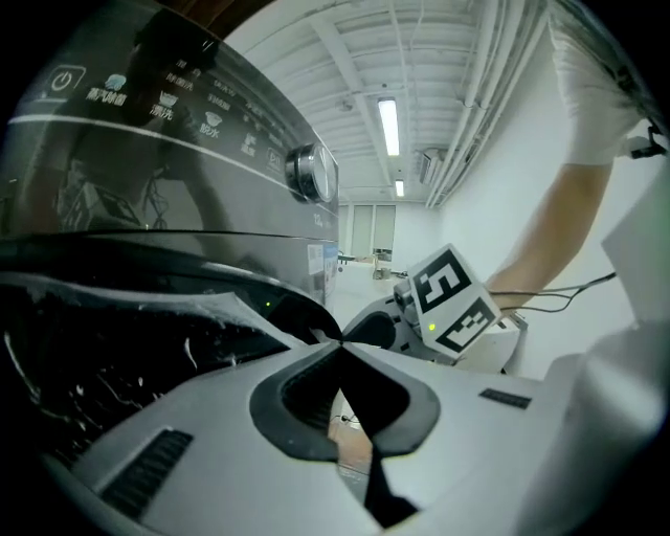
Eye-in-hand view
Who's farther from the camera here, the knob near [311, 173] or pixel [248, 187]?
The knob near [311, 173].
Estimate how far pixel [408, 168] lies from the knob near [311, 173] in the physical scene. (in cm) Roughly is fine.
~390 cm.
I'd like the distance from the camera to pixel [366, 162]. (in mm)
~3047 mm.
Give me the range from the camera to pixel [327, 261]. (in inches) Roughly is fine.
~9 in.
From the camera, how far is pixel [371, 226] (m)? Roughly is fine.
~4.97 m.
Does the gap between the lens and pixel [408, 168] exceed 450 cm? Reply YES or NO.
NO.
